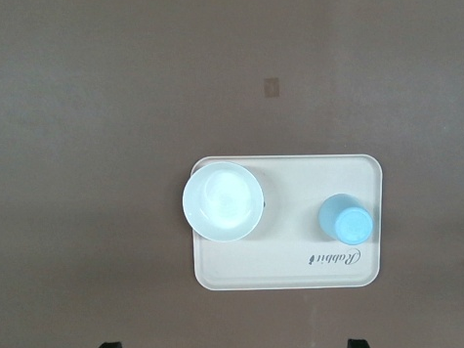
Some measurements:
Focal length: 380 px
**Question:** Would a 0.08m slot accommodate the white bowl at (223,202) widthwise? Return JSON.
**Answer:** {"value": false}

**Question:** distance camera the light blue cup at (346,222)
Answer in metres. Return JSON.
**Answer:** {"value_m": 0.535}

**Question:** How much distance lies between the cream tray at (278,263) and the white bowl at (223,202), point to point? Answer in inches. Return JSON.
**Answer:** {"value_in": 5.4}

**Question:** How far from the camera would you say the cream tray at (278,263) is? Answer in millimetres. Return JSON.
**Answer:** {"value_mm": 628}

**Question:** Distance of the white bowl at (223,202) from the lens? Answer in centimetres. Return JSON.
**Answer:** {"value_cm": 59.5}

